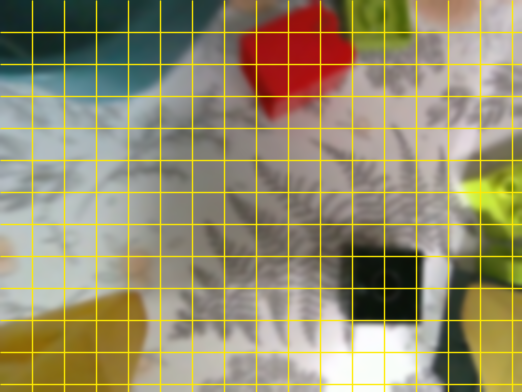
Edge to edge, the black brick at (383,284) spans 32 millimeters.
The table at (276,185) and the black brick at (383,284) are 65 millimeters apart.
